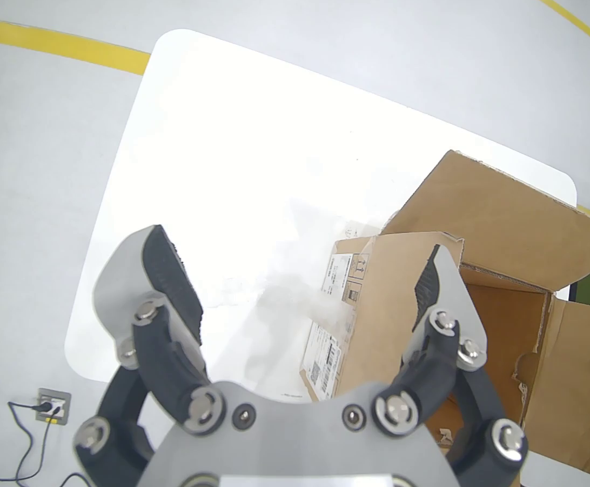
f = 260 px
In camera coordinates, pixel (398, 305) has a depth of 235 millimetres.
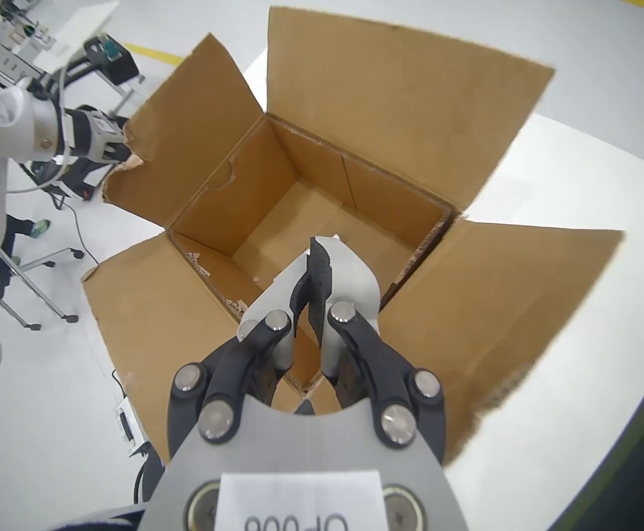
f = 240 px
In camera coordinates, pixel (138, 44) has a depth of 2383 millimetres.
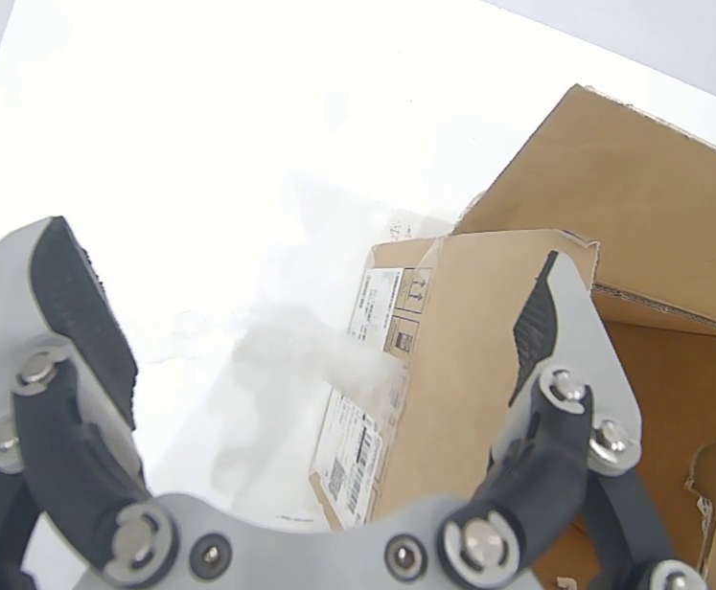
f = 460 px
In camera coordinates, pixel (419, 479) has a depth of 278 millimetres.
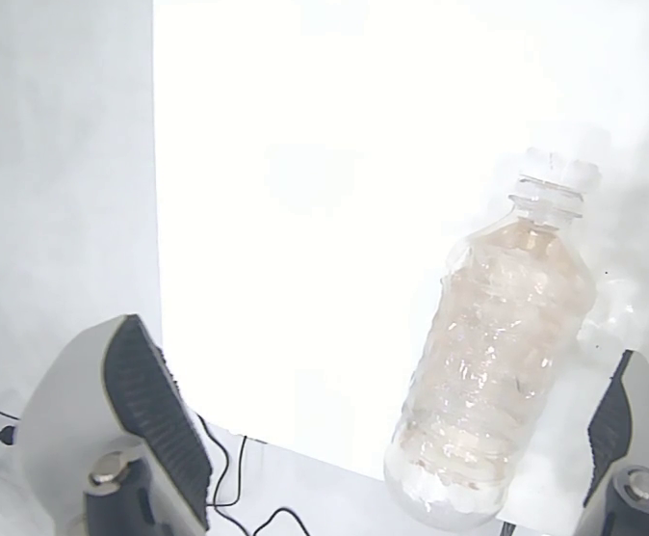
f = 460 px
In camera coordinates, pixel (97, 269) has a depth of 1254 millimetres.
